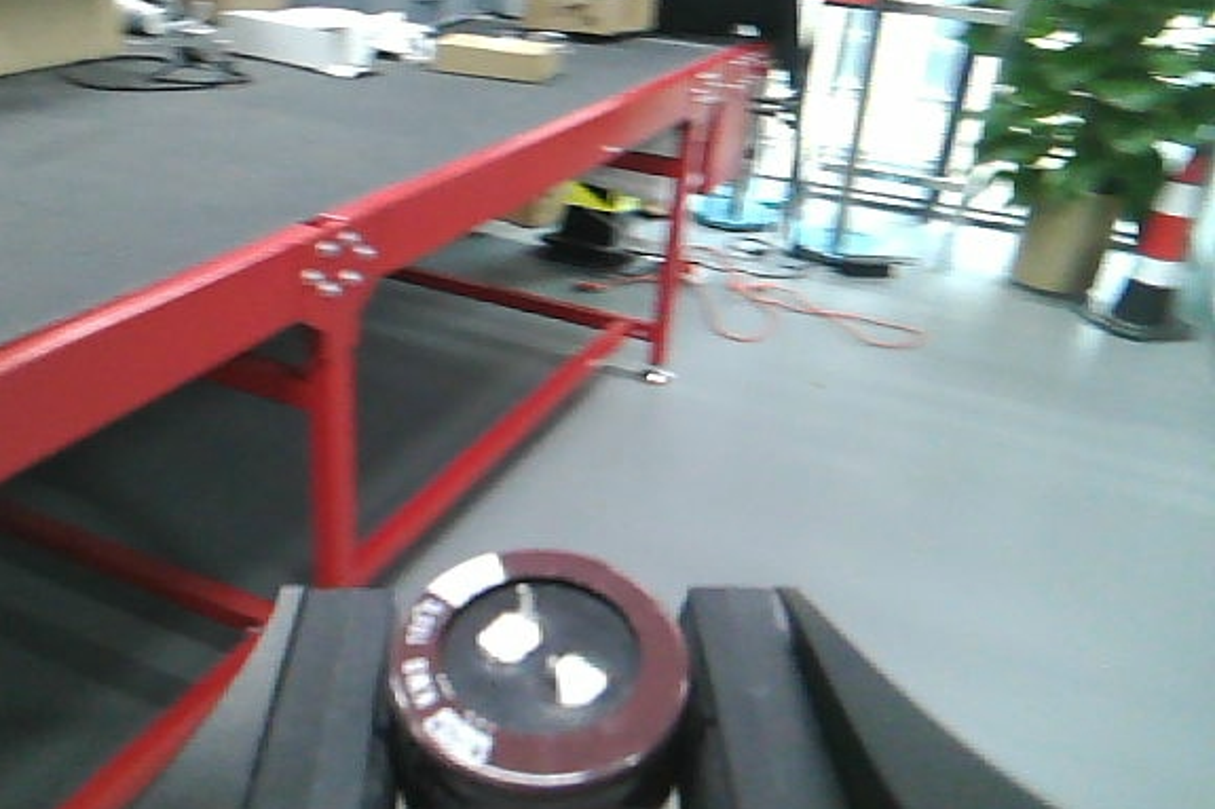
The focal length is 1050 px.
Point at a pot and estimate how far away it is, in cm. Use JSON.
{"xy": [1061, 243], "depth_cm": 296.7}
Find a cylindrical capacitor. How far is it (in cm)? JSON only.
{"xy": [535, 679], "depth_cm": 10.2}
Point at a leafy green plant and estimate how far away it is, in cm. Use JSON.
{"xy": [1099, 55], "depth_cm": 275.2}
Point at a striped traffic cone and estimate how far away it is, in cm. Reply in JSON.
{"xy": [1156, 256], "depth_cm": 276.0}
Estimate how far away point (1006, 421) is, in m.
2.397
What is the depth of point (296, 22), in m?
2.064
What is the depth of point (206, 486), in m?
2.026
